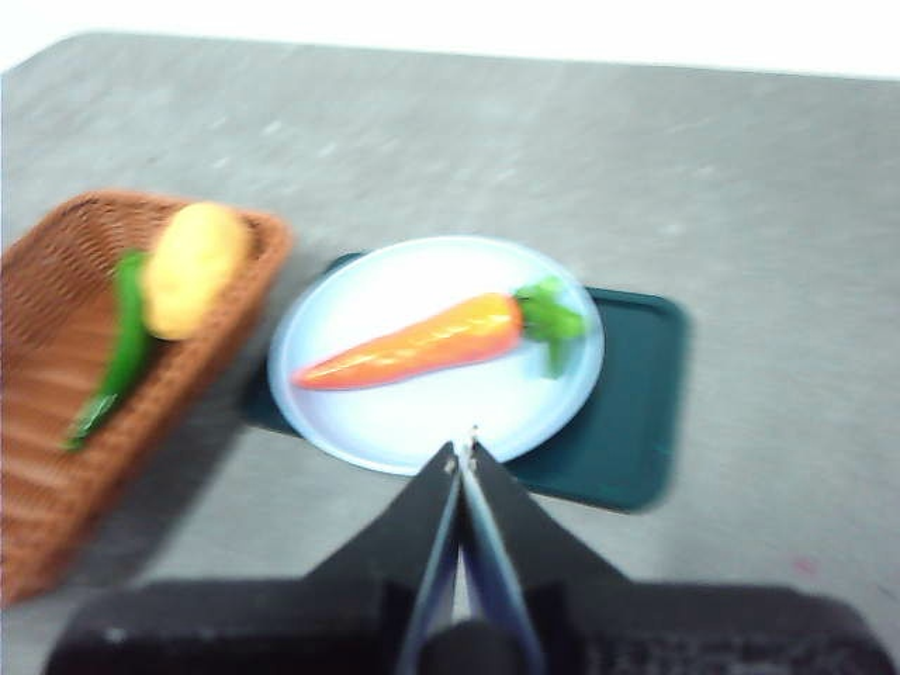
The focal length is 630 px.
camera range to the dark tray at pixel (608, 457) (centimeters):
36
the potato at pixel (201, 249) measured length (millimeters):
96
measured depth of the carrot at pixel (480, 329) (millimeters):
385
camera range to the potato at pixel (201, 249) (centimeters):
41
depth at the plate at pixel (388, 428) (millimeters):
380
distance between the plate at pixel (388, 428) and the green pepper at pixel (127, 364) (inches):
7
